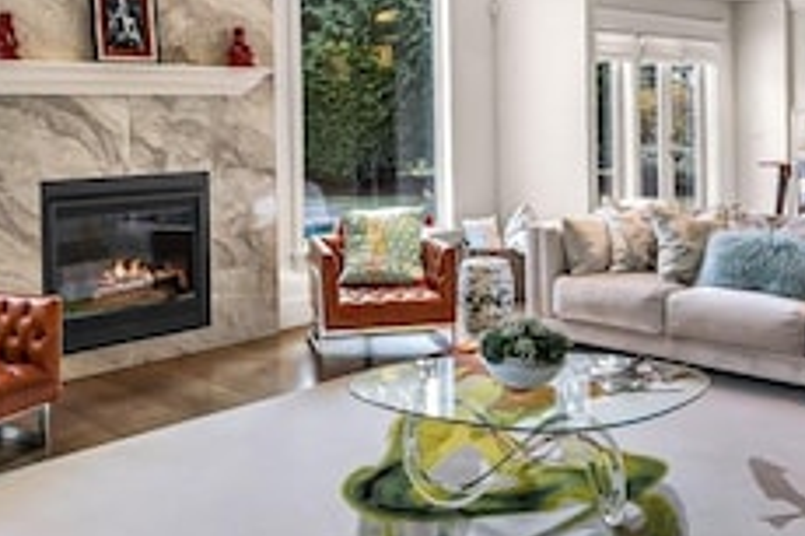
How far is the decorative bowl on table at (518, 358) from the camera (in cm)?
358.7
